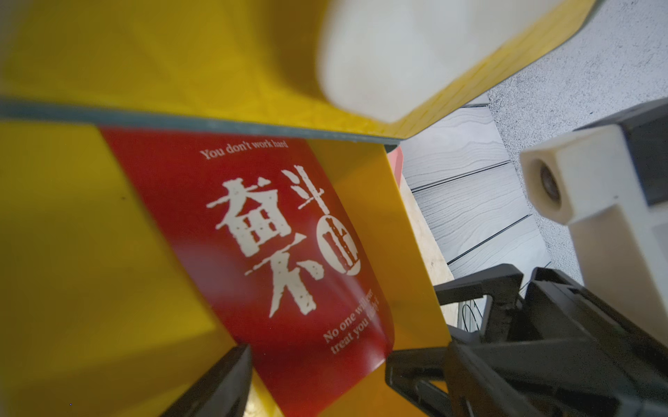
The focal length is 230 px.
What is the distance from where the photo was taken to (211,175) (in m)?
0.09

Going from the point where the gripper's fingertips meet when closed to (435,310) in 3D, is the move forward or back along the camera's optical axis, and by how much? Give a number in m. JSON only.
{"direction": "forward", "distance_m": 0.026}

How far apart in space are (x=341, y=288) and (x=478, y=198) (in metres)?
0.57

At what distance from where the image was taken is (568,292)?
4.80 inches

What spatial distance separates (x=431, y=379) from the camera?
11.3cm

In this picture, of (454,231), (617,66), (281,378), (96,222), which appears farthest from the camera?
(454,231)

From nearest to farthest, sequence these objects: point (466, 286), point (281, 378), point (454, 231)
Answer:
point (281, 378), point (466, 286), point (454, 231)

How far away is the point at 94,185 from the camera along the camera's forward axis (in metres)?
0.07

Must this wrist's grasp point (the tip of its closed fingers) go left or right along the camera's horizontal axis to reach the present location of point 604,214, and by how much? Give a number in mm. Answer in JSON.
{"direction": "right", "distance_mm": 99}

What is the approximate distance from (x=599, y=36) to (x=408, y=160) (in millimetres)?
361

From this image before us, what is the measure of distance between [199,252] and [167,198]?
0.02m

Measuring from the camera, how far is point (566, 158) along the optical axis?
0.281ft

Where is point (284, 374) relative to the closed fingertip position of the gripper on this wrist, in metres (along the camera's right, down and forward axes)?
(-0.024, 0.009, 0.002)

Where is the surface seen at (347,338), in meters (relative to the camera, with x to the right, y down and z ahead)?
(0.003, 0.050, 0.106)

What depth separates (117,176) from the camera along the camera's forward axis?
3.09 inches

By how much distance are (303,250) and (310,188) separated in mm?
27

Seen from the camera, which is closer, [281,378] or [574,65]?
[281,378]

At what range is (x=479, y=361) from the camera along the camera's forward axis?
8.0 centimetres

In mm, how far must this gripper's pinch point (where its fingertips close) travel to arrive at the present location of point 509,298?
104

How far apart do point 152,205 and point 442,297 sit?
15.4 cm

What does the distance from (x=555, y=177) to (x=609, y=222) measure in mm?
23

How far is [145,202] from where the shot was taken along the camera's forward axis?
0.08m

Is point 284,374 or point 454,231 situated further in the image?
point 454,231

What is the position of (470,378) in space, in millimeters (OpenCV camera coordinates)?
(41, 47, 75)

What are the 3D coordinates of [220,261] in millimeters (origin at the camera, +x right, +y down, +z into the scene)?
(-46, 15, 88)

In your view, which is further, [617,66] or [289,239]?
[617,66]

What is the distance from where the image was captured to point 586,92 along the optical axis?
419 mm
